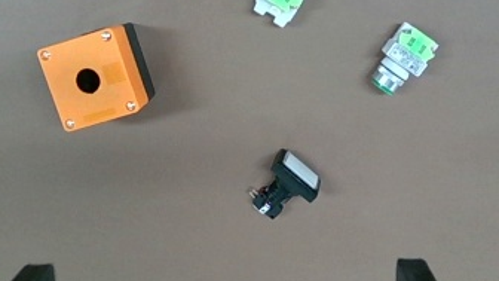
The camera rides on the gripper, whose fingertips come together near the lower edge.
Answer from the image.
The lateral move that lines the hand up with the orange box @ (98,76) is 5.3 inches left.
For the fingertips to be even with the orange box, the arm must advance 13.2 inches.
